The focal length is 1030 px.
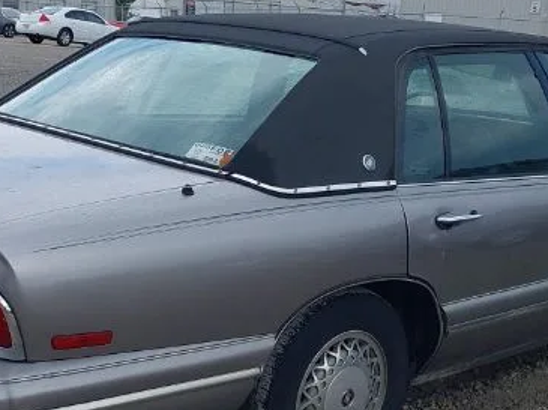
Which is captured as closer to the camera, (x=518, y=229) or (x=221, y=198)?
(x=221, y=198)

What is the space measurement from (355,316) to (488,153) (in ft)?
3.25

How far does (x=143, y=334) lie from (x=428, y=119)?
59.8 inches

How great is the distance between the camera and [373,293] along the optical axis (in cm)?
356

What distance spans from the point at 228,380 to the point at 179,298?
0.34 metres

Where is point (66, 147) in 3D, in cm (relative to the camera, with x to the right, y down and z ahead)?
(-72, -20, 358)

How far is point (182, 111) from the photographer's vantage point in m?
3.69

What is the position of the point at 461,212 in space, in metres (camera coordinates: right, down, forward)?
(0.68, 0.03, 3.80)

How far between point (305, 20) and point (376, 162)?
2.86 ft

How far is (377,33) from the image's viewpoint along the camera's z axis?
3920mm

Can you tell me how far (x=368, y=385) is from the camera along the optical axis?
11.8 feet

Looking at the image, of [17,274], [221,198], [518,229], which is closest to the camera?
[17,274]

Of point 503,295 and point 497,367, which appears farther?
point 497,367

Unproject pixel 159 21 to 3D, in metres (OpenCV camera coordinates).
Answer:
(-0.50, -0.79, 4.52)

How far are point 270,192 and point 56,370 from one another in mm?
919

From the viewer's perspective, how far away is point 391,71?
3.75 metres

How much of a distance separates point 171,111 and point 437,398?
72.0 inches

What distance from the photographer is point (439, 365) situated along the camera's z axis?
398 centimetres

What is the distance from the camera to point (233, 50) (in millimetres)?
3937

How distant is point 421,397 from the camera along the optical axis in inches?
181

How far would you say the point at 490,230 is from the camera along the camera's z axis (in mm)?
3897

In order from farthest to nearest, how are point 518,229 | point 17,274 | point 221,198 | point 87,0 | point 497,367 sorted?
point 87,0 > point 497,367 > point 518,229 > point 221,198 > point 17,274

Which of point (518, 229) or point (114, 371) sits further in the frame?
point (518, 229)
